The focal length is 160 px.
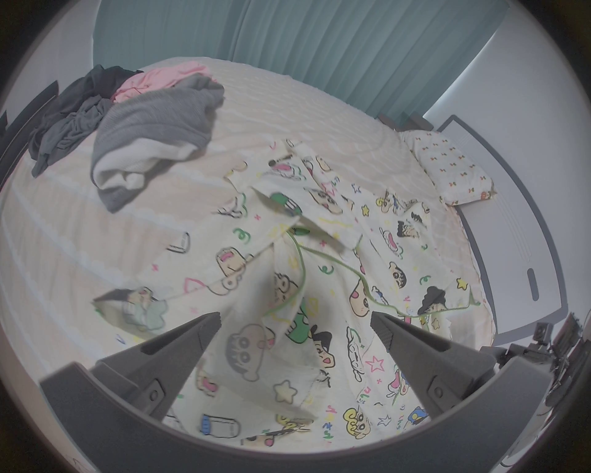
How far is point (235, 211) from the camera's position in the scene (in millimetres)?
162

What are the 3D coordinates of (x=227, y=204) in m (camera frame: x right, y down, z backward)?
(-0.072, -0.034, -0.159)

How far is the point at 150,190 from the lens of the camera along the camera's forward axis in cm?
15.3

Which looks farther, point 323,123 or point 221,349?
point 323,123

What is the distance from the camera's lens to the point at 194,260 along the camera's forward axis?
0.443 feet

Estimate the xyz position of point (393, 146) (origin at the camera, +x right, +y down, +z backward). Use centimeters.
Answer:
(47.6, -43.0, -62.7)

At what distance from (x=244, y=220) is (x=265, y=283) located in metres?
0.069

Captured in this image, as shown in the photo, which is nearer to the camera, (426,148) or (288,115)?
(288,115)

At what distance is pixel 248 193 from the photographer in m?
0.176

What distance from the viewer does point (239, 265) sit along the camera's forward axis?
151 mm

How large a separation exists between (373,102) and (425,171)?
34.49 inches

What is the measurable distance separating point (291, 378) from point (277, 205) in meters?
0.184

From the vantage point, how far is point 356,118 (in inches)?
25.31

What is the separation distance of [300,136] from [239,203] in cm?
26.0

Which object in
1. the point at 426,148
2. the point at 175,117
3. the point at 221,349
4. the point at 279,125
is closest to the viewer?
the point at 221,349

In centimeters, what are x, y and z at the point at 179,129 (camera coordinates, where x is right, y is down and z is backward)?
(-15.2, -14.1, -15.8)

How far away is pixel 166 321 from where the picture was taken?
10.5 cm

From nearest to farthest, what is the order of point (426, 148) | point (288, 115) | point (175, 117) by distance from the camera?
point (175, 117) → point (288, 115) → point (426, 148)

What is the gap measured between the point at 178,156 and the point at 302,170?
0.585ft

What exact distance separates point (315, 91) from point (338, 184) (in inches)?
32.84

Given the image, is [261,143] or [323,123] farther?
[323,123]

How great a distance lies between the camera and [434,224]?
1.333 feet

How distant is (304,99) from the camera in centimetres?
51.2
